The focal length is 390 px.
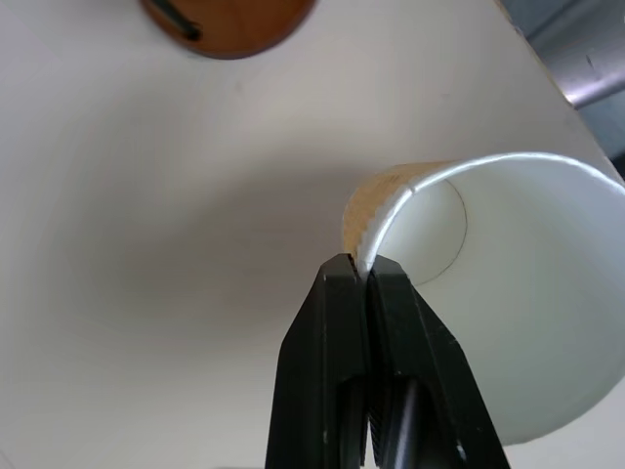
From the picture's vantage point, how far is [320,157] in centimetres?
21.2

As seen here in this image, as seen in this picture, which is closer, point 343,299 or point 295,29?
point 343,299

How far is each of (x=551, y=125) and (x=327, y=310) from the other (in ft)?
0.632

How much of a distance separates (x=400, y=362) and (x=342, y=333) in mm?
10

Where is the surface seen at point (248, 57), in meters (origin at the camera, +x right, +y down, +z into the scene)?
(-0.035, -0.097, 0.207)

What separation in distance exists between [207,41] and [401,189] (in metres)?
0.169

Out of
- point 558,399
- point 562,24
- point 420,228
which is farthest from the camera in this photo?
point 562,24

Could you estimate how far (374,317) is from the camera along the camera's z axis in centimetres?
7.0

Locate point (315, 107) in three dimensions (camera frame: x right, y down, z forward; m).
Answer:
(0.001, -0.070, 0.209)

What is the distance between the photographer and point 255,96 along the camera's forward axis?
210 mm

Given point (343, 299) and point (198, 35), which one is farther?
point (198, 35)

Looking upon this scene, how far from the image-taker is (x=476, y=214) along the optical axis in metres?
0.162

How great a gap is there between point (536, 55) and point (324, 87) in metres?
0.110

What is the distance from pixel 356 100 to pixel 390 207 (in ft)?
0.468

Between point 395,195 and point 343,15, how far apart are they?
16.0 centimetres

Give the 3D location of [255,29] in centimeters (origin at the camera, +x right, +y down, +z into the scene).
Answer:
(-3.0, -10.6, 19.6)

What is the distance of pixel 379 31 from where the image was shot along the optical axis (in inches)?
7.86

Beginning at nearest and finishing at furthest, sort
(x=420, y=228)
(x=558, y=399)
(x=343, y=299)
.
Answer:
(x=343, y=299), (x=558, y=399), (x=420, y=228)

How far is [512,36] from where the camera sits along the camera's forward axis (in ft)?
0.637

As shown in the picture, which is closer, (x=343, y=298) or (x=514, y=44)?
(x=343, y=298)

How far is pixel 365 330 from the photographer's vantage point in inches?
2.62

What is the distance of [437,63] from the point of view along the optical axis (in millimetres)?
200

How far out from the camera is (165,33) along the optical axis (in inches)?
8.21
